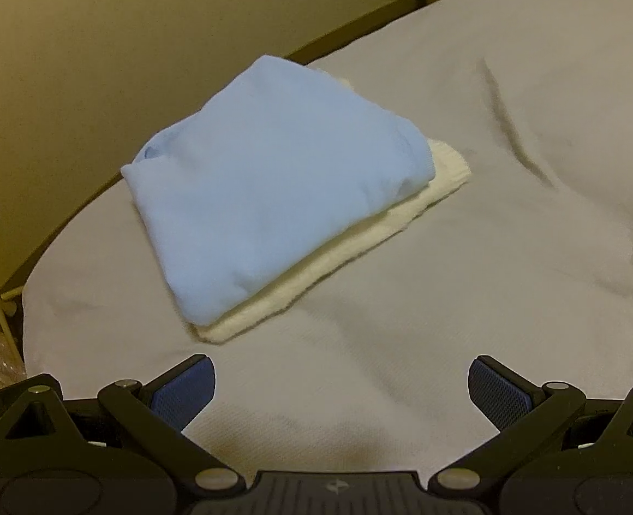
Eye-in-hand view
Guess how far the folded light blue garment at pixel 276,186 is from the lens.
36.5 centimetres.
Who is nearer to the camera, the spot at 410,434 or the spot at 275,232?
The spot at 410,434.
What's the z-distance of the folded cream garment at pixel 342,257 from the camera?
38.2 centimetres.
